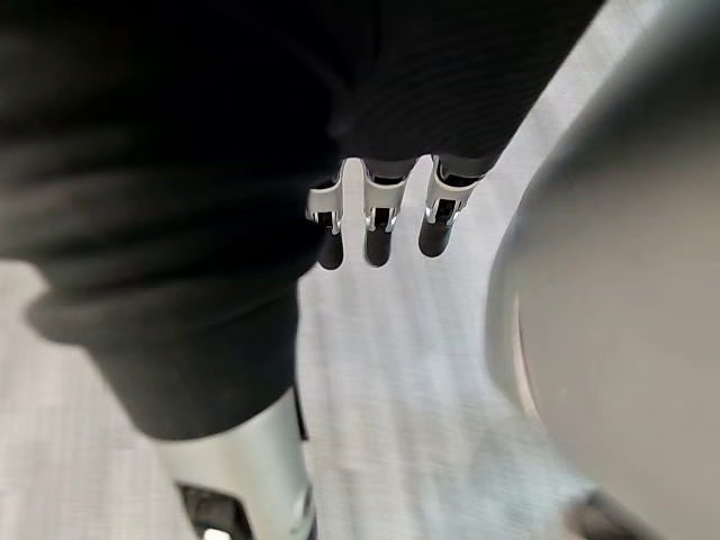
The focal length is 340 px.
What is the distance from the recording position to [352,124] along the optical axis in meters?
0.070

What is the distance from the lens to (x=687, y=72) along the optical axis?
0.099 metres

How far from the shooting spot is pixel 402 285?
2.017ft

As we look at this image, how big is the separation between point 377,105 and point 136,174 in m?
0.045

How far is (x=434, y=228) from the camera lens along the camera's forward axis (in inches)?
6.55

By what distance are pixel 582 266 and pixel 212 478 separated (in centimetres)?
14.2

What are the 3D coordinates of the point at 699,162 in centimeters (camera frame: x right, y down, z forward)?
(10.2, -3.6, 9.8)

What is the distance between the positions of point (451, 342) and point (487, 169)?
50.8 centimetres

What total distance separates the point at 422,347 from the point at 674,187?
1.650ft

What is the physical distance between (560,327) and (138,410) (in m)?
0.155

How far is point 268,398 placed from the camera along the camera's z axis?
72 millimetres

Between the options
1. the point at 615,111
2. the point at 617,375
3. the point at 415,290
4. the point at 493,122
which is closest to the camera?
the point at 493,122

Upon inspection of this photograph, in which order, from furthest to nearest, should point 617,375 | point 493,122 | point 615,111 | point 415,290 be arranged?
point 415,290 > point 617,375 > point 615,111 > point 493,122

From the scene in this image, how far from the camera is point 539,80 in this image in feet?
0.229

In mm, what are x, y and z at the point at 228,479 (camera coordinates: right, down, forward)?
(-26, 42, 73)

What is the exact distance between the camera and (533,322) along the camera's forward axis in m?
0.163

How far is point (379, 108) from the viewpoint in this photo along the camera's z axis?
0.221ft

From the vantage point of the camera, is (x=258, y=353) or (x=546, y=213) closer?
(x=258, y=353)

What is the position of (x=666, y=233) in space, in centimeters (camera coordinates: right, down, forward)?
(10.0, -1.6, 10.6)

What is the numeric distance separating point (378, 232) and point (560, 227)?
0.275 ft

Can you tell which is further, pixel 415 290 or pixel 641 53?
pixel 415 290

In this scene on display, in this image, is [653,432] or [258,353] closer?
[258,353]

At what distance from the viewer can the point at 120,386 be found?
65 mm
